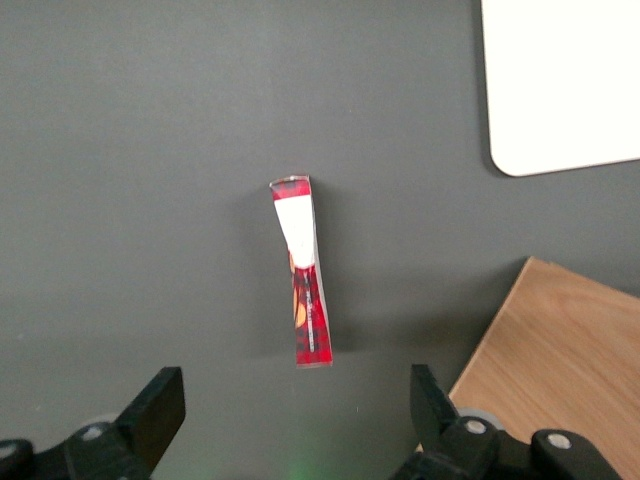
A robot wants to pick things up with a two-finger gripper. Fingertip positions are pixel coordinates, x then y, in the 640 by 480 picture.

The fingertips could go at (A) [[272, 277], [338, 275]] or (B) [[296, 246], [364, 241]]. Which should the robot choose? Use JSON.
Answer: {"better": "A", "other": "finger_hits_object"}

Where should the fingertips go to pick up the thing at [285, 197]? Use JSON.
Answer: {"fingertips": [[282, 274], [326, 269]]}

